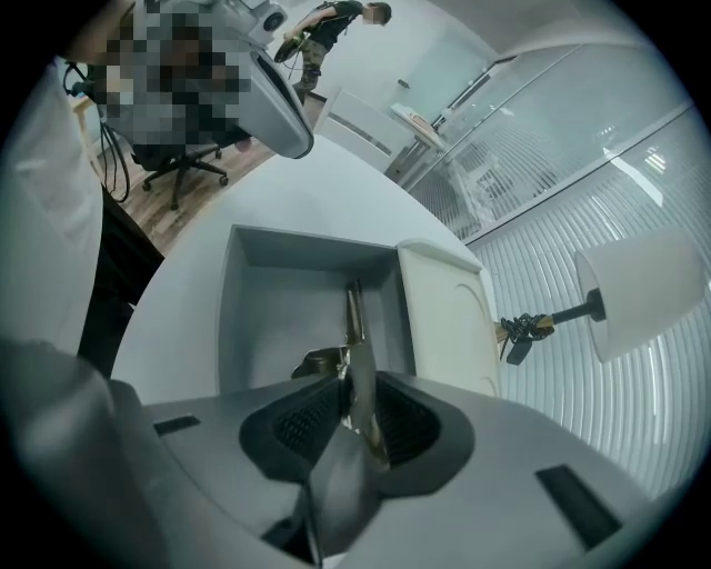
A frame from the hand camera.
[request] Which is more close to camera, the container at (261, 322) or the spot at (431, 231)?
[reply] The container at (261, 322) is nearer.
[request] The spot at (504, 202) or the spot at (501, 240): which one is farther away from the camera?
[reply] The spot at (504, 202) is farther.
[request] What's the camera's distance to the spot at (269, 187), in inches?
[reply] The camera is 7.3 inches from the spot at (269, 187).
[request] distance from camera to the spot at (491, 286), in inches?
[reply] About 17.4 inches.
